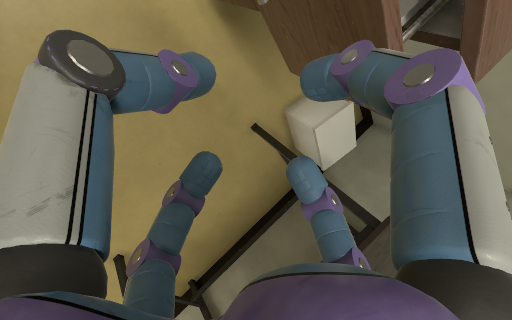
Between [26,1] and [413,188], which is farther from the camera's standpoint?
[26,1]

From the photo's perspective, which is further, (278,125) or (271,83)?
(278,125)

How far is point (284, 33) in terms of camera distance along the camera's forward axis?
0.385 m

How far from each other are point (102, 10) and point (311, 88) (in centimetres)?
85.8

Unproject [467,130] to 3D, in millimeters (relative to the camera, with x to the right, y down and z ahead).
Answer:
(48, -7, 65)

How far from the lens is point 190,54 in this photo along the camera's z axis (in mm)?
136

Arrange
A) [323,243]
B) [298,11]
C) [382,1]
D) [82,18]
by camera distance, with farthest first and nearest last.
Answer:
[82,18]
[298,11]
[382,1]
[323,243]

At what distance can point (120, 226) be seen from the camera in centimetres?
116.1

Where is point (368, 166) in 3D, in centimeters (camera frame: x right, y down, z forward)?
(61.0, 3.5, 152.9)

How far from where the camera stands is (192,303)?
1425mm

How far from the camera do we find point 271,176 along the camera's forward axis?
1516 mm

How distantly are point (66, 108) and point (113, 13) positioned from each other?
89.4 centimetres

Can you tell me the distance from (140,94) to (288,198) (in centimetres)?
158.4

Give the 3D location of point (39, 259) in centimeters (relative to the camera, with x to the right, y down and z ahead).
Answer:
(-3.7, 1.7, 4.8)

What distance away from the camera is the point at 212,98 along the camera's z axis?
108.7 cm

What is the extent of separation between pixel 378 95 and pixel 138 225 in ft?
4.181

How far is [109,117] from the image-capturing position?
0.077m

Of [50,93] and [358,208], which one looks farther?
[358,208]

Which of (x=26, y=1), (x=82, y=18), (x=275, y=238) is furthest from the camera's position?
(x=275, y=238)

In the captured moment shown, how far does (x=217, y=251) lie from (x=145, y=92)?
5.268ft

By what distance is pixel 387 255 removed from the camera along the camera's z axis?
0.895 m

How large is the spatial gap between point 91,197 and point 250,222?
1606mm

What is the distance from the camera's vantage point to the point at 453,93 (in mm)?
72
